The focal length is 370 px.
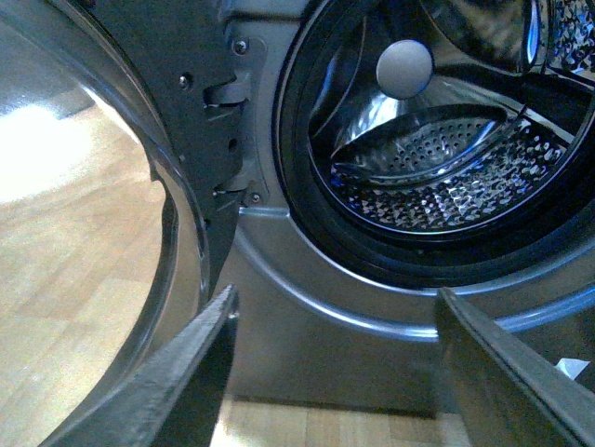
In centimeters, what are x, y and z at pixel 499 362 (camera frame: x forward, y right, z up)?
(7.2, 3.9, -2.6)

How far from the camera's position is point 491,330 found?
7.7 centimetres

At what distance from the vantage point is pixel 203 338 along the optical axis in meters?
0.076

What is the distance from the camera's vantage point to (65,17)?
0.058 meters

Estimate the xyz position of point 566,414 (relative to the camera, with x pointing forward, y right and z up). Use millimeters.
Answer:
(59, 43, -30)

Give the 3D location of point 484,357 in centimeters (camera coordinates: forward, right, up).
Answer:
(7.6, 3.9, -2.6)

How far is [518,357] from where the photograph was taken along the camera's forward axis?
6.9cm

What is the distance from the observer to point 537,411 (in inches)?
2.49

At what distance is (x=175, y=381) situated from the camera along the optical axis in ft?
0.213

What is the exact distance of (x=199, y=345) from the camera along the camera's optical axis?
7.4 cm

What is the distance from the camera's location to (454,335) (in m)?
0.088

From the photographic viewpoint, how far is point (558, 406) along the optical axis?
0.060 m
